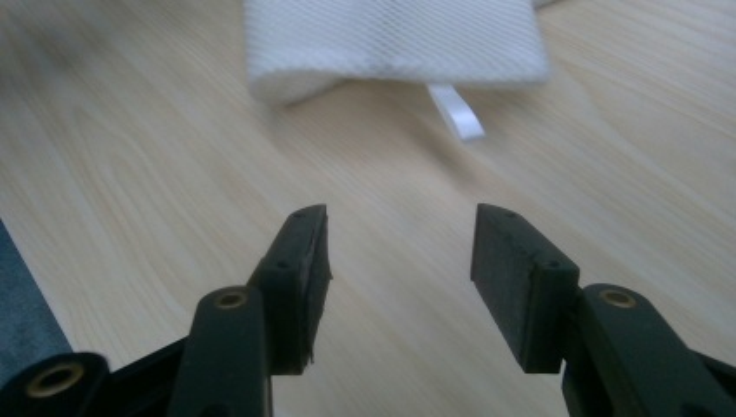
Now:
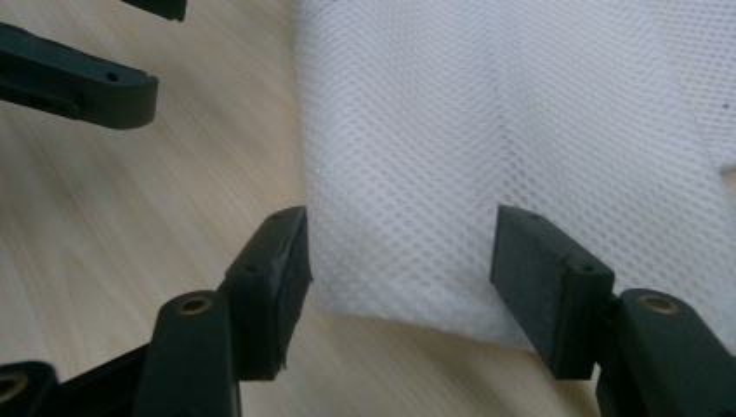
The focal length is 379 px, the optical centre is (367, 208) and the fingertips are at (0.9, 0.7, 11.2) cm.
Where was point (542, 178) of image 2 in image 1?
[407, 10]
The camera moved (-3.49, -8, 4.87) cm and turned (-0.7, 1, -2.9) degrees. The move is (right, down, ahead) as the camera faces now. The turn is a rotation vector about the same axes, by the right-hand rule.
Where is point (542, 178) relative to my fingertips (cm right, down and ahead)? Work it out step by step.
Same point in image 1: (407, 10)
Lens distortion: small
Corrected for the turn = (407, 10) rotated by (0.7, -1, 2.9) degrees = (411, 7)
Parallax in y = 7 − 178 = -171 px
Pixels from centre = 7 − 208 = -201 px
Depth = (focal length × move down − pixels from centre × move ahead) / parallax = (379 × (-8) − (-201) × 4.87) / (-171) = (-3032 − (-978.87)) / (-171) = -2053.13 / (-171) = 12.0 cm
Right of the camera = (x − centre x) × depth / focal length = (542 − 367) × 12.0 / 379 = 5.5 cm
Down from the camera = (y − centre y) × depth / focal length = (178 − 208) × 12.0 / 379 = -0.9 cm
Offset = (right, down, depth) − fingertips = (5.5, -0.9, 12.0) − (0.9, 0.7, 11.2) = (4.6, -1.6, 0.8) cm
Is that point where the fingertips would close? maybe
